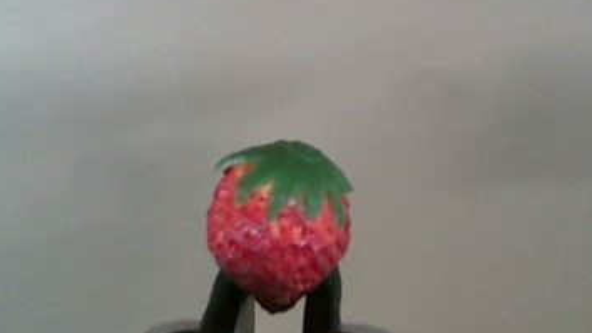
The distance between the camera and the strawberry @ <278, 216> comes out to 13.2 cm.
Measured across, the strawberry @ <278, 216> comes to 3.5 cm.
